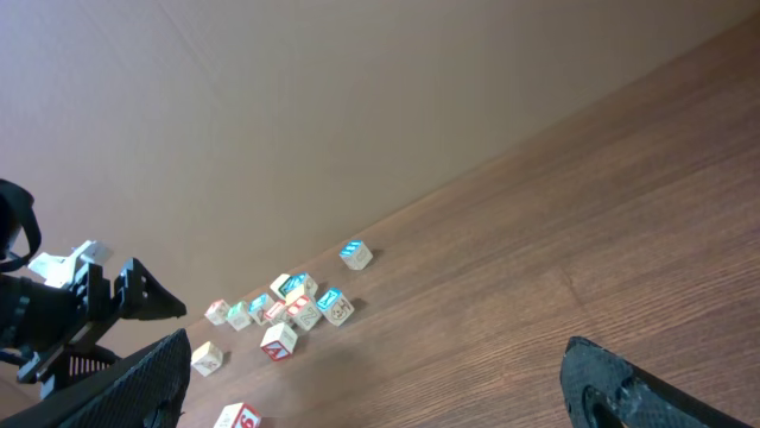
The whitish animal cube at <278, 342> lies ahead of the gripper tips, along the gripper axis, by 285 millimetres.
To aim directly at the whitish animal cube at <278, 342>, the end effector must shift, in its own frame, down.
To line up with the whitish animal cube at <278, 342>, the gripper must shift left.
